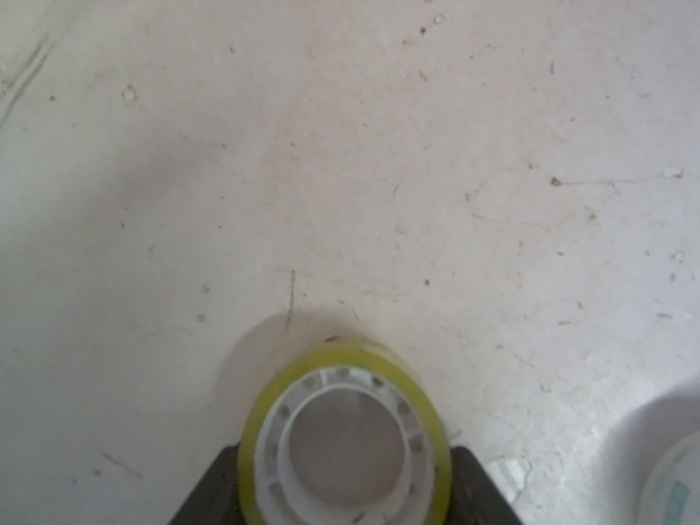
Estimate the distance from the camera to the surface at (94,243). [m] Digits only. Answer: 0.110
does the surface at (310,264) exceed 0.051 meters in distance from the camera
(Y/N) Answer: Y.
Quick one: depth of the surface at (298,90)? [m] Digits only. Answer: 0.108
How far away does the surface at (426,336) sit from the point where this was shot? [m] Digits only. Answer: 0.103
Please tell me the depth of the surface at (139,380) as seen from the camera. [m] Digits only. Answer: 0.108
